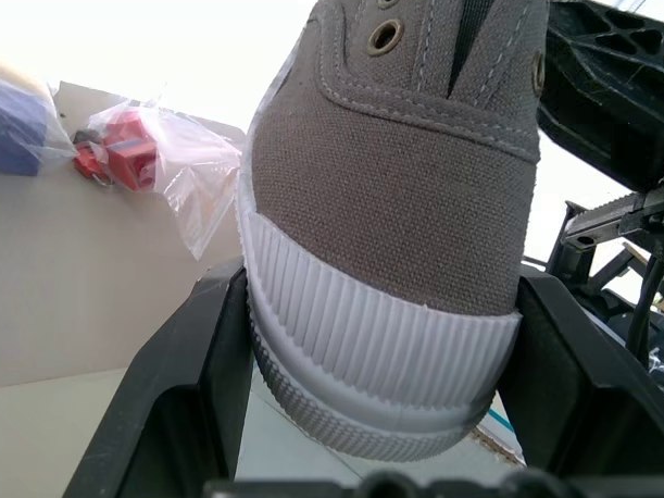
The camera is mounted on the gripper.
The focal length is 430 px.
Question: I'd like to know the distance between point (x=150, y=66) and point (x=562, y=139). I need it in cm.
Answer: 65.3

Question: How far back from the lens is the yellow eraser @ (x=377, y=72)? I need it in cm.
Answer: not visible

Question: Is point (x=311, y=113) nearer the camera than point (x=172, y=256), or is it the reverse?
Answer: point (x=311, y=113)

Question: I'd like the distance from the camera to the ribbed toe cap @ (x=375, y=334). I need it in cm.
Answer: 6.5

